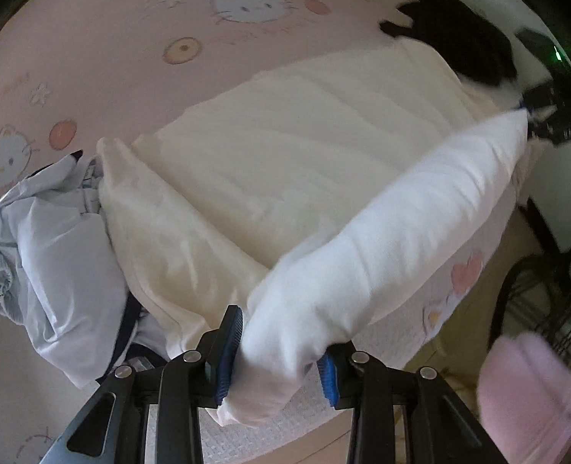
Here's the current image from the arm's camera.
Q1. What's the straight distance from the surface at (312, 187) over to the surface at (157, 347)? (in metres) Use a full sentence.
A1. The segment joining the surface at (312, 187) and the surface at (157, 347) has a length of 0.183 m.

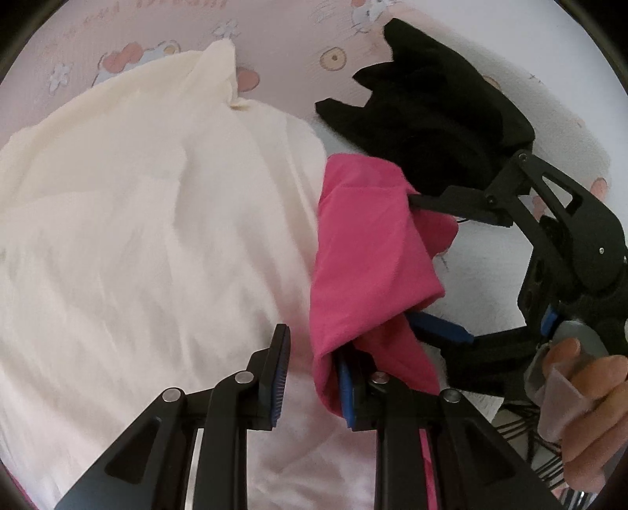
Q2. What's the straight distance from the surface at (153, 204) over to the surface at (281, 141)? (in metres) Use a full sentence.
A2. The segment joining the surface at (153, 204) and the surface at (281, 141) has a length of 0.151 m.

